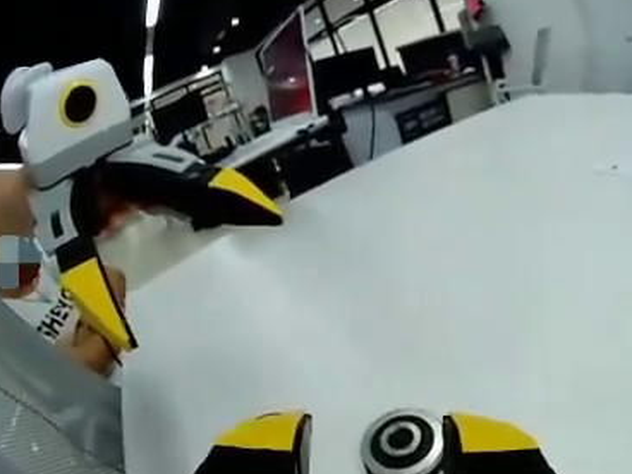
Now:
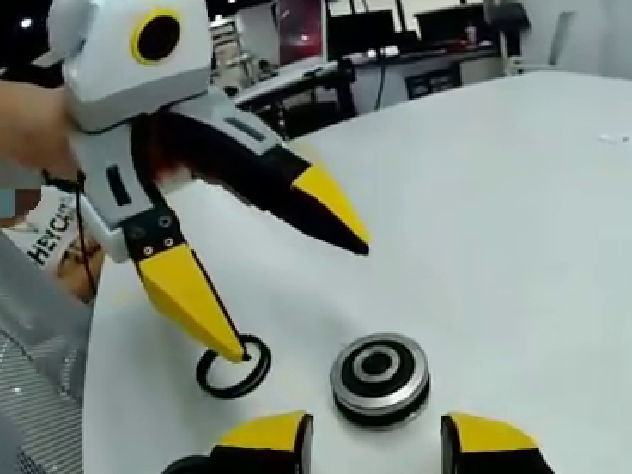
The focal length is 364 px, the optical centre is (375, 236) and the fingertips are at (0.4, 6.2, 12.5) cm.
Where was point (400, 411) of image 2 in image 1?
out of view
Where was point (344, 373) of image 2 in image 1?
[372, 447]
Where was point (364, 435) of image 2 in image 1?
out of view
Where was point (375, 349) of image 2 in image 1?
[399, 425]
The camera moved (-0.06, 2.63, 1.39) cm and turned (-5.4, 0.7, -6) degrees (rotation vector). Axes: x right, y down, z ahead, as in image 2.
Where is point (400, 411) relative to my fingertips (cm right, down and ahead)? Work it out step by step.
Match in image 1: out of view, so can't triangulate
Estimated depth ≈ 13.3 cm
Right of the camera ≈ 1.0 cm
Down from the camera ≈ 7.0 cm
From the fingertips = (right, down, depth) − fingertips = (1.0, 7.0, 13.3) − (0.4, 6.2, 12.5) = (0.6, 0.8, 0.8) cm
Between the fingers? maybe
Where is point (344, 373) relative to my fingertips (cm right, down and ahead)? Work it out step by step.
Match in image 1: (372, 447)
Lens distortion: too large to triangulate
Estimated depth ≈ 14.8 cm
Right of the camera ≈ -1.4 cm
Down from the camera ≈ 5.9 cm
From the fingertips = (right, down, depth) − fingertips = (-1.4, 5.9, 14.8) − (0.4, 6.2, 12.5) = (-1.8, -0.3, 2.3) cm
Between the fingers? no
